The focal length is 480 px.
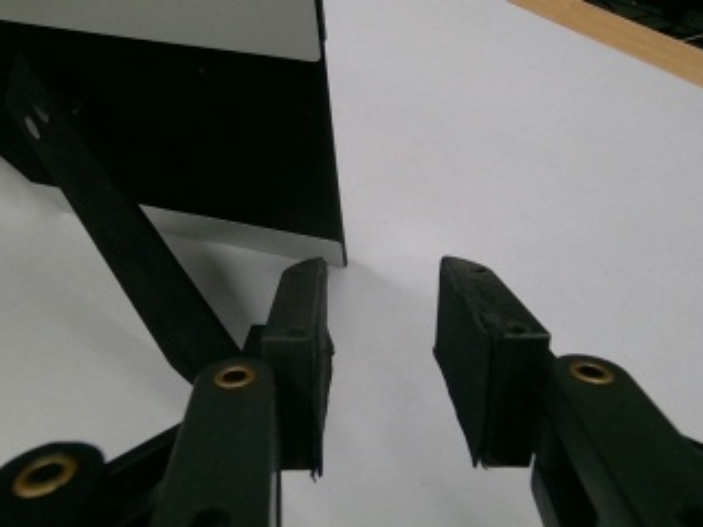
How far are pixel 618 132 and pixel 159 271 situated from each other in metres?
0.288

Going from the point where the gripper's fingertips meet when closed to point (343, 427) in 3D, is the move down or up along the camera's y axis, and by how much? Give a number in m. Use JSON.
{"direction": "down", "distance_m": 0.059}

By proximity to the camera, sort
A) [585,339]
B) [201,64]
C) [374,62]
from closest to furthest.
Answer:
[201,64] < [585,339] < [374,62]

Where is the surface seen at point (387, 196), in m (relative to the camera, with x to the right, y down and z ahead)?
(0.020, -0.037, 0.264)

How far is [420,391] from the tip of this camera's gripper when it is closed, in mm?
102

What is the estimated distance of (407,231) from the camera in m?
0.250

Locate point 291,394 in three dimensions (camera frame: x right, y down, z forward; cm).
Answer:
(-1.0, 2.1, 7.5)

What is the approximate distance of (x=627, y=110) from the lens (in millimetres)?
319

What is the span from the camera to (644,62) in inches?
15.04

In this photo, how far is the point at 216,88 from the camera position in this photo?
146mm

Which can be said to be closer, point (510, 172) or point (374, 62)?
point (510, 172)

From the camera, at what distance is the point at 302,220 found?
200mm

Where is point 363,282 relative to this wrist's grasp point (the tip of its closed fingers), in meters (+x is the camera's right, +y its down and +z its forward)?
(-0.001, 0.003, 0.118)

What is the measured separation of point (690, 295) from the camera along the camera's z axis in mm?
235

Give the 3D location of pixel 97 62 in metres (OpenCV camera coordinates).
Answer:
(-0.082, -0.065, 0.152)

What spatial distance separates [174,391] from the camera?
7.73 inches

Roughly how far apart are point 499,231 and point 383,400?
0.113m

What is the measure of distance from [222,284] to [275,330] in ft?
0.523

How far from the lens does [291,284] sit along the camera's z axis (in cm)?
9.4

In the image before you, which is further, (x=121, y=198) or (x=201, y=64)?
(x=121, y=198)

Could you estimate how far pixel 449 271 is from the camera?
9.8 centimetres

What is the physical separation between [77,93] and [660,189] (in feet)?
0.975

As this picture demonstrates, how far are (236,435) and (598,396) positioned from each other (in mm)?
48

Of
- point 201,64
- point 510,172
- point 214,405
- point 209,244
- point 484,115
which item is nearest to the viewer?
point 214,405

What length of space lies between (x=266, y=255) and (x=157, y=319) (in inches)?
3.01

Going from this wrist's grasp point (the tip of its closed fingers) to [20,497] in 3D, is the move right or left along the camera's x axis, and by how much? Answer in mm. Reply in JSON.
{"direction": "left", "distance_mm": 43}

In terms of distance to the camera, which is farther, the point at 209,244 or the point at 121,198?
the point at 209,244
